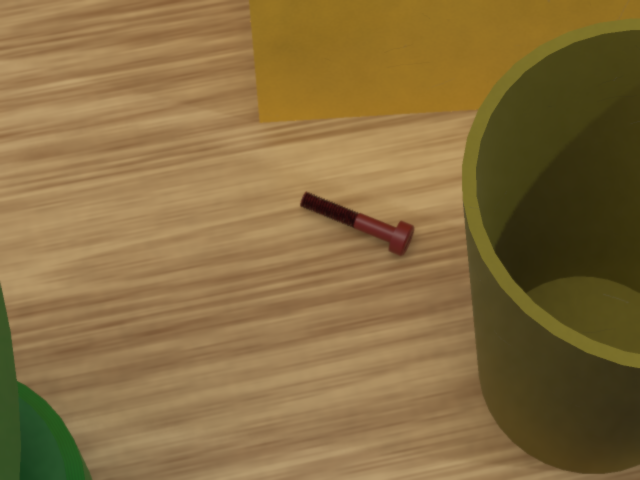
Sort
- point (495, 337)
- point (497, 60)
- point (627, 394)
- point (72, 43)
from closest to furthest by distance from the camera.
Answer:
point (627, 394), point (495, 337), point (497, 60), point (72, 43)

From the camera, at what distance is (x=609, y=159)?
377 millimetres

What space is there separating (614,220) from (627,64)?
6.4 centimetres

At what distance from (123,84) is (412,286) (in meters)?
0.108

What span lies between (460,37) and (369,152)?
0.048 m

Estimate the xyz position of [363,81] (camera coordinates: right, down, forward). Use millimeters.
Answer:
(12, -45, 434)

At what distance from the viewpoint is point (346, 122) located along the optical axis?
0.450m

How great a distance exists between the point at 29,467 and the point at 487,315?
118 millimetres

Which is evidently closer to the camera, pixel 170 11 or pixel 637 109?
pixel 637 109

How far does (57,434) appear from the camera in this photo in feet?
1.224

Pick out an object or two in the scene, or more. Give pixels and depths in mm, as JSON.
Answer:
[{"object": "bolt", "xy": [362, 222], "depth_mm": 428}]

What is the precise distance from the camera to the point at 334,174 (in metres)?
0.443

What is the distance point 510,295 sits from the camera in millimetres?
308

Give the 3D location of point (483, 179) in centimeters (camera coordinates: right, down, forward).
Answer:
(3.6, -1.3, 33.9)

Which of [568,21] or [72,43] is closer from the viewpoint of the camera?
[568,21]

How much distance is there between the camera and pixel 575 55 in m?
0.339

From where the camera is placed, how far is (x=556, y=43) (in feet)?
1.099

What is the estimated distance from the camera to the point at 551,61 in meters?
0.336
